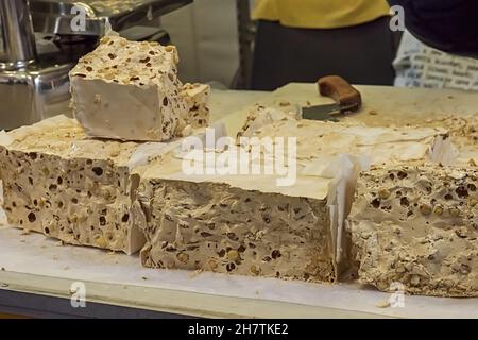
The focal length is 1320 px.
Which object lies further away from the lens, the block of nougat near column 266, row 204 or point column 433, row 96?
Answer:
point column 433, row 96
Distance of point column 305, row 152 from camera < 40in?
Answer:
no
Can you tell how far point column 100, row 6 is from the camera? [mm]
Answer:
2316mm
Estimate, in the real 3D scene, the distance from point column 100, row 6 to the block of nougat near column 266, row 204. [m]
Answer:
0.732m
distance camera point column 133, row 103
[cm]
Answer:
184.8cm
